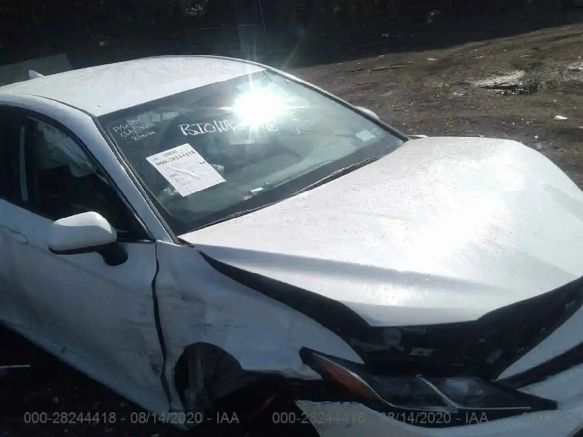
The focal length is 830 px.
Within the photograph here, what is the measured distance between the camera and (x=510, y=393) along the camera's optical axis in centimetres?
270

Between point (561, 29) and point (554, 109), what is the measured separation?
11777 millimetres

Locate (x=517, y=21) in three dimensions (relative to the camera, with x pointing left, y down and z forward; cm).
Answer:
(-686, -598, 2550)

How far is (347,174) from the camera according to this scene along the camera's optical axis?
393cm

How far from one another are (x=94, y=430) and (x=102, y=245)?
115cm

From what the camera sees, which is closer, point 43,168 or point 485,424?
point 485,424

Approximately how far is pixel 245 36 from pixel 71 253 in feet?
76.1

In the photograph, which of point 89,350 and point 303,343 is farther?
point 89,350

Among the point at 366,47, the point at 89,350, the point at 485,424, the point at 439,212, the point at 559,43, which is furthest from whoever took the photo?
the point at 366,47

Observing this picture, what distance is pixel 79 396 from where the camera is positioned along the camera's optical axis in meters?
4.40

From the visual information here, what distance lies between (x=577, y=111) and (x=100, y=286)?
23.8ft

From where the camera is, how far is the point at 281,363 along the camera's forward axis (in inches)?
114

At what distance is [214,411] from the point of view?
3570mm

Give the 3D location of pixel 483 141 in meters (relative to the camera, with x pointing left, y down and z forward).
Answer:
(-0.99, -0.40, 4.29)

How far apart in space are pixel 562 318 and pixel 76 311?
218 centimetres

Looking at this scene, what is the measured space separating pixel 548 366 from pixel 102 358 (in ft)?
6.83

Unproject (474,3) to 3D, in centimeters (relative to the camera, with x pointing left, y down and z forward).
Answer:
(-682, -805, 3138)

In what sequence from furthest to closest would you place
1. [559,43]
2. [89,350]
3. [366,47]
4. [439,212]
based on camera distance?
[366,47] > [559,43] > [89,350] > [439,212]

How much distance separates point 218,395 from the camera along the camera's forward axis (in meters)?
3.55

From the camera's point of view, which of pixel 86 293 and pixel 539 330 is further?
pixel 86 293

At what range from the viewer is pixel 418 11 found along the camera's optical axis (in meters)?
31.1

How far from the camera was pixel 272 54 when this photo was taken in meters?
24.5

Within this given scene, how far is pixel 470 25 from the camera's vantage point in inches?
1035
